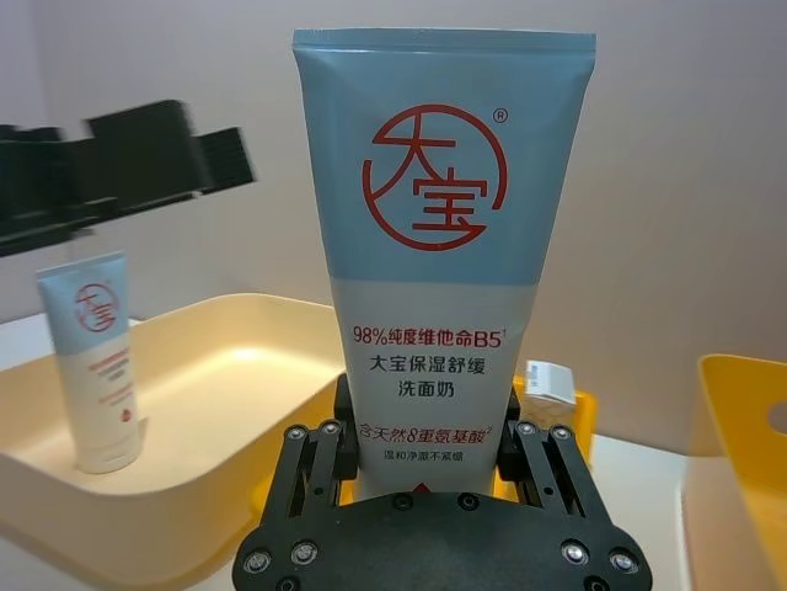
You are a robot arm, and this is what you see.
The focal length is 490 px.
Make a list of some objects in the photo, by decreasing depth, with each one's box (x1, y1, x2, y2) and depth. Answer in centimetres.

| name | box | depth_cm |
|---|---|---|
| beige plastic basin | [0, 294, 344, 589] | 56.4 |
| yellow plastic basket | [701, 355, 787, 590] | 38.9 |
| yellow plastic basket | [251, 376, 598, 516] | 38.5 |
| small white box | [521, 361, 575, 428] | 34.0 |

